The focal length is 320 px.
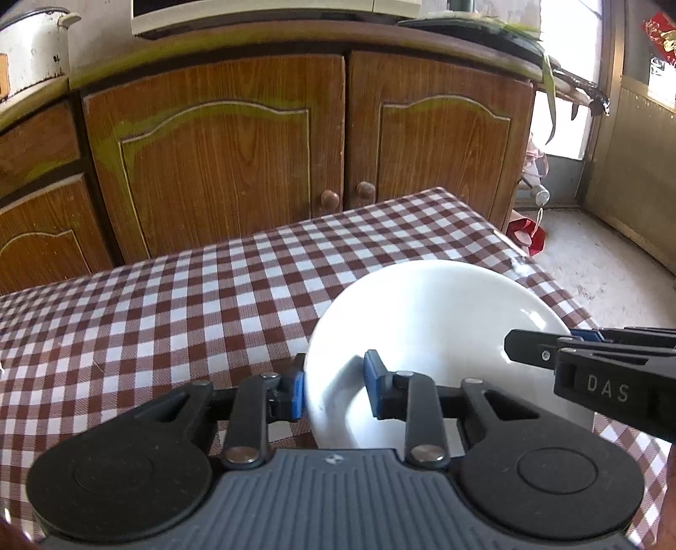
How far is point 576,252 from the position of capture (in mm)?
1160

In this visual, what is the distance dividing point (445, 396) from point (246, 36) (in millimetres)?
419

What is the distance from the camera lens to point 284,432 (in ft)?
0.58

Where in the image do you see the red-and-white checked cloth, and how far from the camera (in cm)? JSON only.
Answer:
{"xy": [190, 305], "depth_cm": 25.3}

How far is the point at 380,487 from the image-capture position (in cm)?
5.1

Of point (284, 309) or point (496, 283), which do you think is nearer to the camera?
point (496, 283)

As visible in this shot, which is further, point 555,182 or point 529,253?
point 555,182

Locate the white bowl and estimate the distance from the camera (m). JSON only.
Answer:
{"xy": [427, 338], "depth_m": 0.178}

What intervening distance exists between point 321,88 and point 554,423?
429mm

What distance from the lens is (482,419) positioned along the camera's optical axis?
7.1 centimetres

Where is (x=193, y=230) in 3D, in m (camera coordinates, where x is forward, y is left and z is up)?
(0.432, 0.215, 0.085)

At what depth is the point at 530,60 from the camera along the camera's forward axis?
0.38m

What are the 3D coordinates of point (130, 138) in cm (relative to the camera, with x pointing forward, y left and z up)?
(32.0, 27.7, 19.9)

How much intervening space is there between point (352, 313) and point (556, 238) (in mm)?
1538

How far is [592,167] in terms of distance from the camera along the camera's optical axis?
1384 millimetres

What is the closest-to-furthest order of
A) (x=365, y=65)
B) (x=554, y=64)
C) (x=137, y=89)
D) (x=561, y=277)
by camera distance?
(x=137, y=89), (x=365, y=65), (x=554, y=64), (x=561, y=277)

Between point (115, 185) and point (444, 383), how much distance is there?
0.47 m

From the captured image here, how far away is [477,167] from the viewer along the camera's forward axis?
1.643 feet

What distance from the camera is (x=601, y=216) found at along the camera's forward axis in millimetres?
1437
